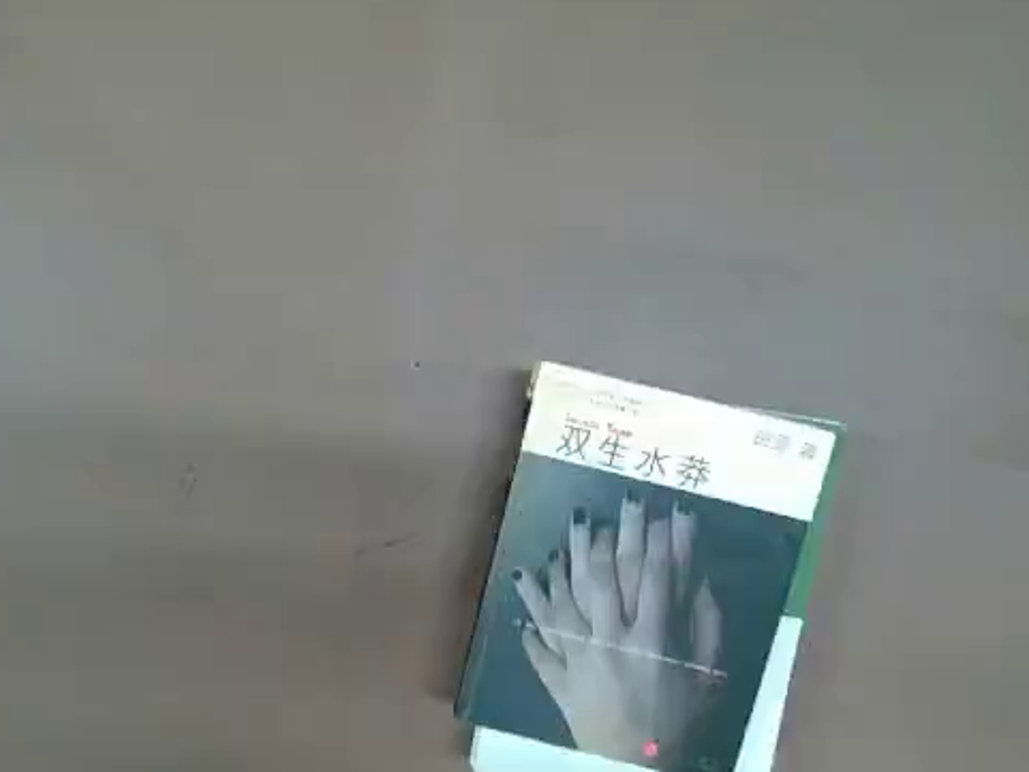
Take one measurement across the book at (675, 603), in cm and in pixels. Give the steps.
Real size ≈ 18.7 cm
Endpoints: (490, 564), (802, 630)
Size in pixels = √((802 - 490)² + (630 - 564)²) = 319 px
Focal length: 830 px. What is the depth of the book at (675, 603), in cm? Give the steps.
Depth = focal length × real size / size in pixels = 830 × 18.7 / 319 = 48.7 cm
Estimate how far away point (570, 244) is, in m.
0.497
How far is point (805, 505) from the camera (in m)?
0.452
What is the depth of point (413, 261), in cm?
50.0
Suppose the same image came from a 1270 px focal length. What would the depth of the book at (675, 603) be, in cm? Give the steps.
Depth = focal length × real size / size in pixels = 1270 × 18.7 / 319 = 74.4 cm
